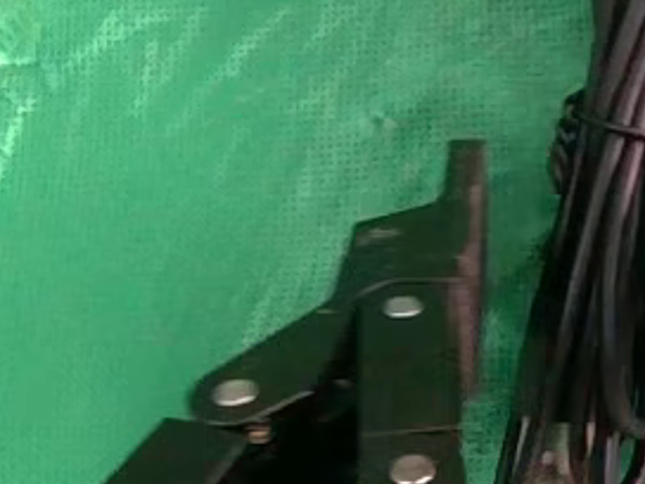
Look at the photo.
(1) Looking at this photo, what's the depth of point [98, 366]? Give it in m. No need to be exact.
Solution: around 0.18 meters
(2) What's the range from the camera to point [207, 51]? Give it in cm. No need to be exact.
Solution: around 18 centimeters
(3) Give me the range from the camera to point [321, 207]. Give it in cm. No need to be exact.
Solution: around 18 centimeters
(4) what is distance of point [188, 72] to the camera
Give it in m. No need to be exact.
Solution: around 0.18 meters
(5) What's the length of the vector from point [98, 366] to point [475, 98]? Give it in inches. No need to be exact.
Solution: around 3 inches
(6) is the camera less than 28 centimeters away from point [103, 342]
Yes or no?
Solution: yes
